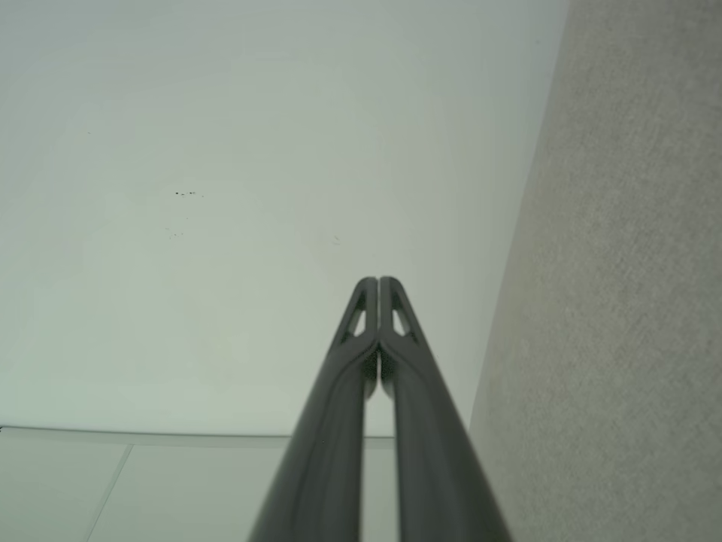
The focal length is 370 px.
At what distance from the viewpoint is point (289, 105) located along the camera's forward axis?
0.526 metres

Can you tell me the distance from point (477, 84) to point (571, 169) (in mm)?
294

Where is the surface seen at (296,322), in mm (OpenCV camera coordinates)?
(-130, 104, 751)

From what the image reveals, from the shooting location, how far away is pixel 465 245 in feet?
2.068

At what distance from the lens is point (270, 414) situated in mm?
898

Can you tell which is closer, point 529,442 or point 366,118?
point 529,442

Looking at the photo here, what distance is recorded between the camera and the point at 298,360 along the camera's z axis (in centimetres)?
80.6

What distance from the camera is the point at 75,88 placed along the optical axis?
1.708 feet

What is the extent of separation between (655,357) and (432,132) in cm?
43.4

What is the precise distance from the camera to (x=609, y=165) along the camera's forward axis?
21.1 centimetres

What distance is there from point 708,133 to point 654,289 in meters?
0.075

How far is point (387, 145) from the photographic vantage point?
21.52 inches

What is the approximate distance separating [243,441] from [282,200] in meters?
0.606

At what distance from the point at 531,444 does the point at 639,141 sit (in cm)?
26.6

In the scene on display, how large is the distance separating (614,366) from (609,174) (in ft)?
0.377

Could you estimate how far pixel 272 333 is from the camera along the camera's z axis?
2.518ft

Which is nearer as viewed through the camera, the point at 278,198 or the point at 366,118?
the point at 366,118

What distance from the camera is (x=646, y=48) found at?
0.587 feet

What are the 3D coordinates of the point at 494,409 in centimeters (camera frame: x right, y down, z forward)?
(16.1, 16.6, 43.5)

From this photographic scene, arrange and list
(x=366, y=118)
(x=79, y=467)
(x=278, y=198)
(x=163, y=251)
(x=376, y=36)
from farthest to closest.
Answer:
1. (x=79, y=467)
2. (x=163, y=251)
3. (x=278, y=198)
4. (x=366, y=118)
5. (x=376, y=36)

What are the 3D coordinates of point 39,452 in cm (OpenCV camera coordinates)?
(-72.5, 41.0, 81.6)

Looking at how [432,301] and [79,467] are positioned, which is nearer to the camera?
[432,301]

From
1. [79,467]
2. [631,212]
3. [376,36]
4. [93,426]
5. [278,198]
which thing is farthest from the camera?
[93,426]
